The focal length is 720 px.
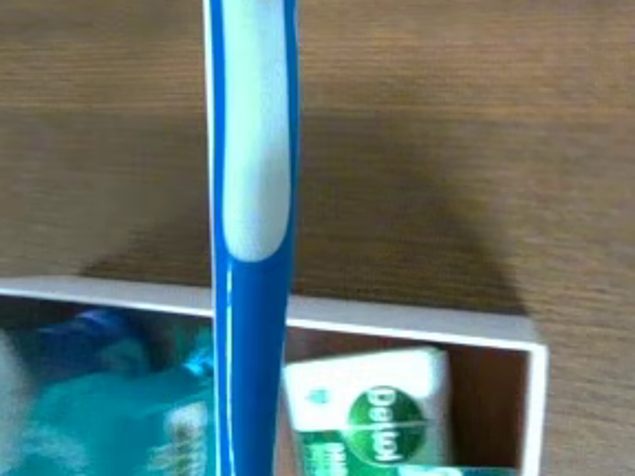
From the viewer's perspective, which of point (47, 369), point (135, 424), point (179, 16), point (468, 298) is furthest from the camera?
point (179, 16)

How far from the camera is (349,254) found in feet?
0.921

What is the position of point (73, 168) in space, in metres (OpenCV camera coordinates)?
(-0.109, -0.031, 0.312)

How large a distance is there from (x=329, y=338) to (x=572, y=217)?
0.094 meters

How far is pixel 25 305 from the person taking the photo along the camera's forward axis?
23.2 centimetres

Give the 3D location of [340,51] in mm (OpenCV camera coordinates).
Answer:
(8, -71, 284)

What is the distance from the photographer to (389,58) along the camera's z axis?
28.0 centimetres

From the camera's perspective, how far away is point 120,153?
0.307 m

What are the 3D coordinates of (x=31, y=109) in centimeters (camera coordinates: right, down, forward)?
(-13.1, -5.9, 31.9)

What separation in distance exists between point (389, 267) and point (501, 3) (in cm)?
10.2

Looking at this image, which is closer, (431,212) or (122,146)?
(431,212)

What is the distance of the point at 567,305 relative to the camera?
0.262 meters

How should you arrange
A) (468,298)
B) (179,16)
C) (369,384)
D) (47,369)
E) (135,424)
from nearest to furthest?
1. (135,424)
2. (47,369)
3. (369,384)
4. (468,298)
5. (179,16)

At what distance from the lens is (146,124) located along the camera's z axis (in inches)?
11.98

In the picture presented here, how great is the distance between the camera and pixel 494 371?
264mm

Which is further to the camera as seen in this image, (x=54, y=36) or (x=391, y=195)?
(x=54, y=36)

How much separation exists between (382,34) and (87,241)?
15.1 cm

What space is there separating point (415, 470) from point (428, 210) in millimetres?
97

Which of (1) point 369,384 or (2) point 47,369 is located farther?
(1) point 369,384

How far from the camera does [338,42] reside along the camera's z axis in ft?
0.934

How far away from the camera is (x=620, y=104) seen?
0.261 meters

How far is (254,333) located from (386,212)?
0.202 metres
